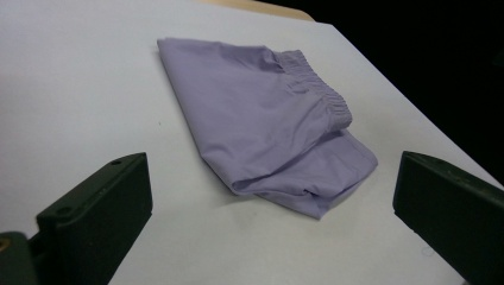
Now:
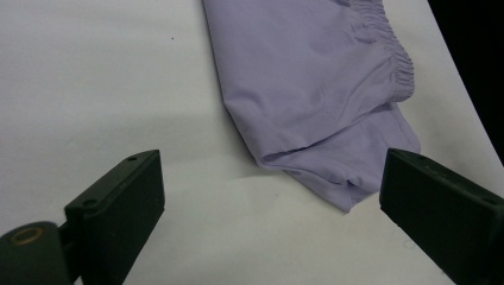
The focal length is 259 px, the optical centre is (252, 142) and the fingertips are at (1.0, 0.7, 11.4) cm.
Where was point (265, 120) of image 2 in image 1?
[232, 160]
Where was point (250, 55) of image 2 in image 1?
[214, 121]
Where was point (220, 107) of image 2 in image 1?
[199, 160]
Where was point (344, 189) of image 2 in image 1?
[309, 199]
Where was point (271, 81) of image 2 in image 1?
[233, 134]
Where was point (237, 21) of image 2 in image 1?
[201, 102]
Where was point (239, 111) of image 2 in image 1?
[212, 158]
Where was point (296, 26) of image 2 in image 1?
[246, 95]
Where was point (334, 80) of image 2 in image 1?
[280, 123]
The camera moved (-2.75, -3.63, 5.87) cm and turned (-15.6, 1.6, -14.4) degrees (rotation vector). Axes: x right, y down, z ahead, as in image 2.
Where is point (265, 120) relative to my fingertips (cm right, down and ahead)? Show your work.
Match in image 1: (232, 160)
Lens distortion: small
Corrected for the turn = (232, 160) rotated by (15.6, -1.6, 14.4) degrees = (229, 83)
Shift in y = 83 - 120 = -37 px
Pixels from centre = 83 - 142 = -59 px
Depth = (focal length * move down - pixels from centre * move ahead) / shift = (259 * (-3.63) - (-59) * 5.87) / (-37) = (-940.17 - (-346.33)) / (-37) = -593.84 / (-37) = 16.0 cm
Right of the camera = (x - centre x) * depth / focal length = (265 - 252) * 16.0 / 259 = 0.8 cm
Down from the camera = (y - centre y) * depth / focal length = (120 - 142) * 16.0 / 259 = -1.4 cm
From the fingertips = (right, down, depth) - fingertips = (0.8, -1.4, 16.0) - (1.0, 0.7, 11.4) = (-0.2, -2.1, 4.6) cm
Between the fingers? no
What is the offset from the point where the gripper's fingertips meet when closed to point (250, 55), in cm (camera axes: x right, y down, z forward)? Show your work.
Match in image 1: (214, 121)
Lens distortion: small
Corrected for the turn = (214, 121) rotated by (15.6, -1.6, 14.4) degrees = (220, 36)
Shift in x = 220 - 250 = -30 px
Pixels from centre = 220 - 252 = -32 px
Depth = (focal length * move right - pixels from centre * move ahead) / shift = (259 * (-2.75) - (-32) * 5.87) / (-30) = (-712.25 - (-187.84)) / (-30) = -524.41 / (-30) = 17.5 cm
Right of the camera = (x - centre x) * depth / focal length = (250 - 252) * 17.5 / 259 = -0.1 cm
Down from the camera = (y - centre y) * depth / focal length = (55 - 142) * 17.5 / 259 = -5.9 cm
From the fingertips = (right, down, depth) - fingertips = (-0.1, -5.9, 17.5) - (1.0, 0.7, 11.4) = (-1.1, -6.6, 6.1) cm
Between the fingers? no
